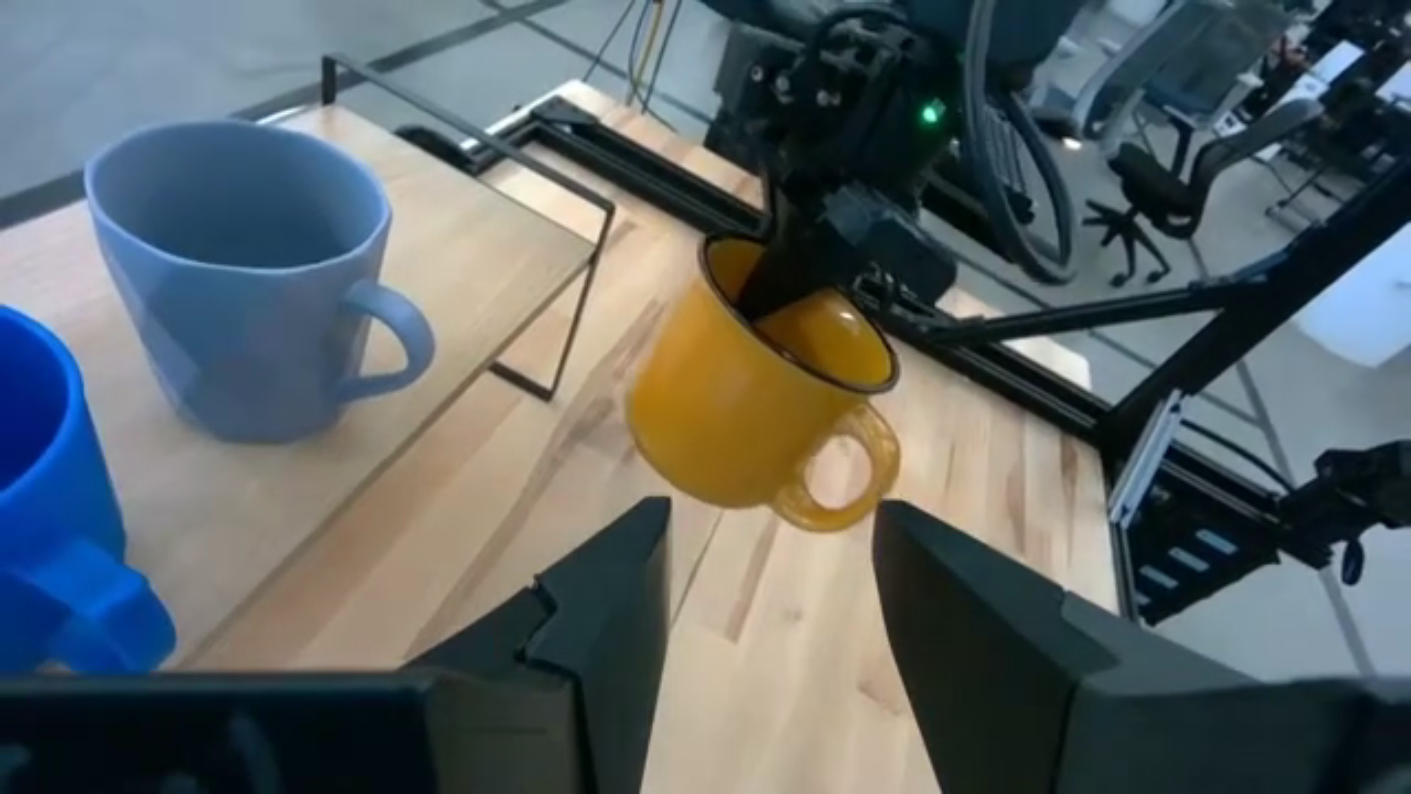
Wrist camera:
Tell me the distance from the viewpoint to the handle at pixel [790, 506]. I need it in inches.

14.3

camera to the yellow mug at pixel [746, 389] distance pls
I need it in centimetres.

31.6

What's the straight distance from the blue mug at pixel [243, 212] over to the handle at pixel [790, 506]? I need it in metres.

0.268

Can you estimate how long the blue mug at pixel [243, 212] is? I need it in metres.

0.126

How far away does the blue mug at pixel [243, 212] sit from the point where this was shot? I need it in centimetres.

26.9

